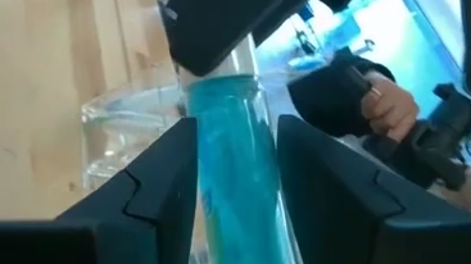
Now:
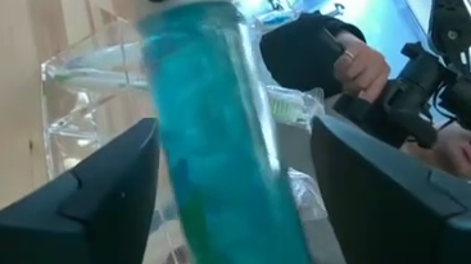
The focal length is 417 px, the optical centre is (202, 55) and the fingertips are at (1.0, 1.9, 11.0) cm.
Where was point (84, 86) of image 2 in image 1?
[121, 128]
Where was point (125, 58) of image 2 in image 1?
[161, 102]
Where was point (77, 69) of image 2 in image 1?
[115, 112]
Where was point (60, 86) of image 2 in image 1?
[100, 128]
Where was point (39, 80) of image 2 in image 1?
[79, 121]
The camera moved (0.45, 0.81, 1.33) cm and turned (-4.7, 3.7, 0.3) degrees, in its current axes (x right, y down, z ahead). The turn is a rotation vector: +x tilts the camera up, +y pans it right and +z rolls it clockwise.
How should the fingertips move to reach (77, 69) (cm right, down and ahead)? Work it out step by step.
Match in image 1: (115, 112)
Lens distortion: small
With the camera's turn undone = (115, 112) rotated by (4.7, -3.7, -0.3) degrees = (87, 79)
Parallax in x = 87 − 77 = 10 px
Pixels from centre = 87 − 202 = -115 px
Depth = (focal length × move right − pixels from centre × move ahead) ÷ parallax = (417 × 0.45 − (-115) × 1.33) ÷ 10 = (187.65 − (-152.95)) ÷ 10 = 340.6 ÷ 10 = 34.1 cm
Right of the camera = (x − centre x) × depth ÷ focal length = (77 − 202) × 34.1 ÷ 417 = -10.2 cm
Down from the camera = (y − centre y) × depth ÷ focal length = (69 − 55) × 34.1 ÷ 417 = 1.1 cm
From the fingertips = (right, down, depth) − fingertips = (-10.2, 1.1, 34.1) − (1.0, 1.9, 11.0) = (-11.2, -0.8, 23.1) cm
Between the fingers? no
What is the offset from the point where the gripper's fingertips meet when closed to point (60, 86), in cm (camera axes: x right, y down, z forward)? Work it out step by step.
Match in image 1: (100, 128)
Lens distortion: small, but the shift is too small to rely on once the turn is undone
Depth ≈ 33.0 cm
Right of the camera = (x − centre x) × depth ÷ focal length = (60 − 202) × 33.0 ÷ 417 = -11.2 cm
Down from the camera = (y − centre y) × depth ÷ focal length = (86 − 55) × 33.0 ÷ 417 = 2.5 cm
From the fingertips = (right, down, depth) − fingertips = (-11.2, 2.5, 33.0) − (1.0, 1.9, 11.0) = (-12.2, 0.6, 22.0) cm
Between the fingers? no
